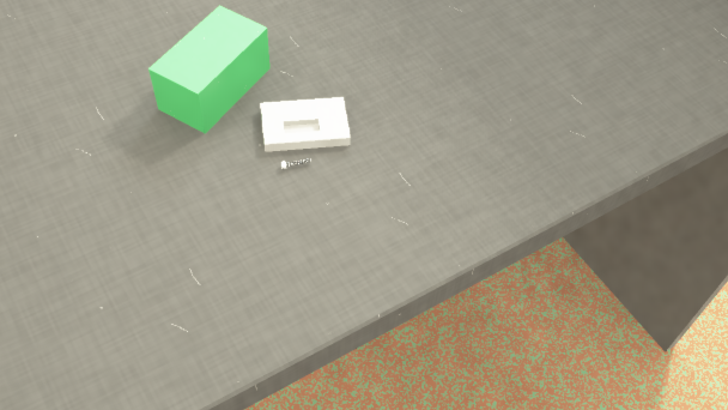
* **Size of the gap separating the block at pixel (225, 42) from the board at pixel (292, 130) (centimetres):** 2.0
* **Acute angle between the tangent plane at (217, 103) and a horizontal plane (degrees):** 90
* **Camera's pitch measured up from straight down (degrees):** 37
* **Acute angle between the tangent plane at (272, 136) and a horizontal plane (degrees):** 0
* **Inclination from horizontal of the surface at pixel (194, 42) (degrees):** 0
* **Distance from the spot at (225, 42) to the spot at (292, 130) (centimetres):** 8.0
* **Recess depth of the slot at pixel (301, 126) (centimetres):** 0.5
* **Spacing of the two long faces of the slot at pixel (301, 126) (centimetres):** 1.2
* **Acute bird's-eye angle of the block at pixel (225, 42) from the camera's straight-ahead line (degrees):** 28
